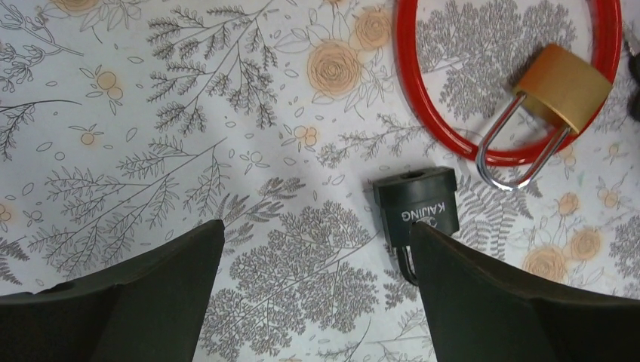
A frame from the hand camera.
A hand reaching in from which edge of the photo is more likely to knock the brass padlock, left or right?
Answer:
Right
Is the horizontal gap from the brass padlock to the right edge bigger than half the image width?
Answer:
No
